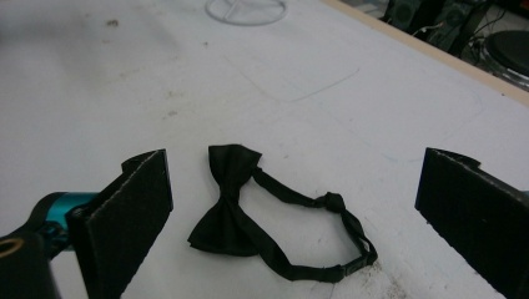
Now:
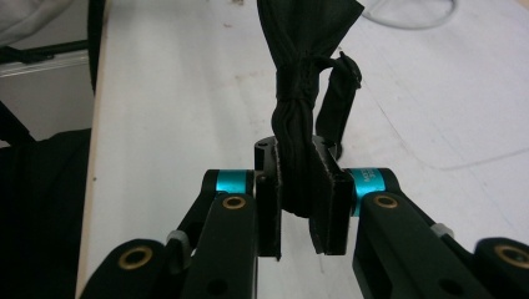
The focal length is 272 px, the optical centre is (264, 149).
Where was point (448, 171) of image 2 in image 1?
[296, 101]
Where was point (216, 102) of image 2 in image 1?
[105, 95]
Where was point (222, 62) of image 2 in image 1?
[106, 67]
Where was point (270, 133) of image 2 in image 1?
[157, 106]
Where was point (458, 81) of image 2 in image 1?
[295, 50]
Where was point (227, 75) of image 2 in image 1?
[112, 74]
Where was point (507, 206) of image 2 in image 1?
[336, 112]
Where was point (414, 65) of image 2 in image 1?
[264, 45]
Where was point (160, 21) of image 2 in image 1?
[35, 46]
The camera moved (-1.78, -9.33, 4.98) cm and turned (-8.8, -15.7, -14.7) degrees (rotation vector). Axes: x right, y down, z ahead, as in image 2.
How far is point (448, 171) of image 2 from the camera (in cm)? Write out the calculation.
In image 1: (296, 101)
Lens distortion: small
Without the rotation = (296, 101) rotated by (8.8, 15.7, 14.7) degrees = (397, 72)
Shift in y = 72 - 171 = -99 px
Pixels from centre = 72 - 149 = -77 px
Depth = (focal length * move down - pixels from centre * move ahead) / shift = (272 * (-9.33) - (-77) * 4.98) / (-99) = (-2537.76 - (-383.46)) / (-99) = -2154.3 / (-99) = 21.8 cm
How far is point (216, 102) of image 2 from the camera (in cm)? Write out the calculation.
In image 1: (105, 95)
Lens distortion: small
Without the rotation = (105, 95) rotated by (8.8, 15.7, 14.7) degrees = (209, 30)
Shift in y = 30 - 102 = -72 px
Pixels from centre = 30 - 149 = -119 px
Depth = (focal length * move down - pixels from centre * move ahead) / shift = (272 * (-9.33) - (-119) * 4.98) / (-72) = (-2537.76 - (-592.62)) / (-72) = -1945.14 / (-72) = 27.0 cm
